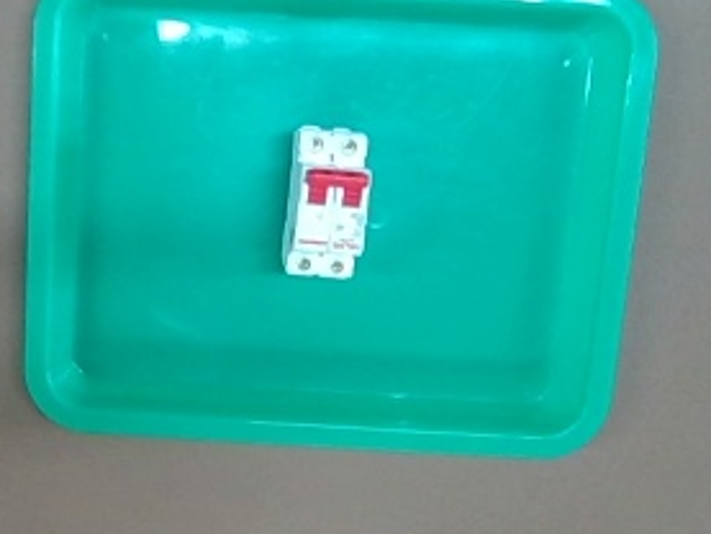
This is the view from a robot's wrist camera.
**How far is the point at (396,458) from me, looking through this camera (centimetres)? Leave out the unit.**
60.7

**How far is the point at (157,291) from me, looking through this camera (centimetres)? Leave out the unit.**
57.0

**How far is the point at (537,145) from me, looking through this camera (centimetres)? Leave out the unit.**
58.5

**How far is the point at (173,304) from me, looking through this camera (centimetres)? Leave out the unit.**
57.2

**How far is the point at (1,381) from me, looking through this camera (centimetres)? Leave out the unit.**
56.5

